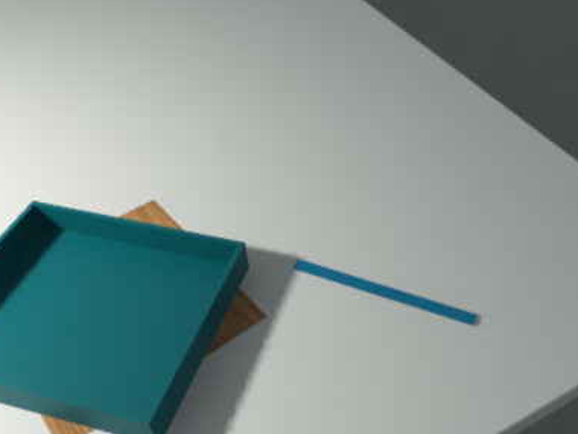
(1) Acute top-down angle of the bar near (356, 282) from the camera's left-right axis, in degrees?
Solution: 26°
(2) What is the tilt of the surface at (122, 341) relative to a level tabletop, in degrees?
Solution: 0°
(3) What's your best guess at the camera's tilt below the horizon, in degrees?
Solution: 44°
